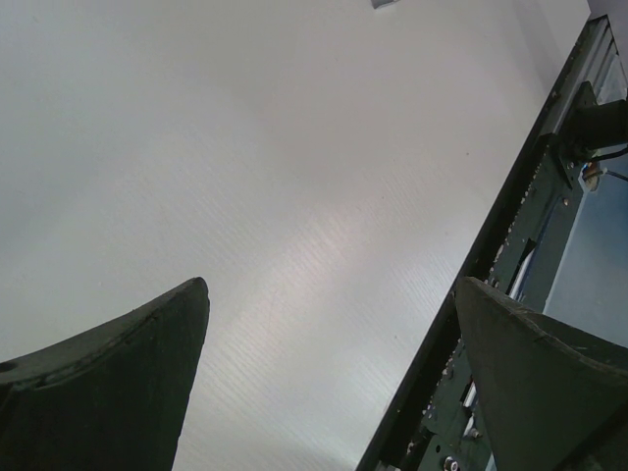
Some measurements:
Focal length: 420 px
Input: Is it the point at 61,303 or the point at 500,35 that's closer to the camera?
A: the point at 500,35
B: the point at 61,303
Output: B: the point at 61,303
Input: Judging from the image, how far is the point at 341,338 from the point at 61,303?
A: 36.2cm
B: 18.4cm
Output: B: 18.4cm
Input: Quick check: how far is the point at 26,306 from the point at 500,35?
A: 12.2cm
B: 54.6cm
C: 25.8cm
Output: B: 54.6cm
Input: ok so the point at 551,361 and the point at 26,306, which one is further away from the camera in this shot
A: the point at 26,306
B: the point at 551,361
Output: A: the point at 26,306
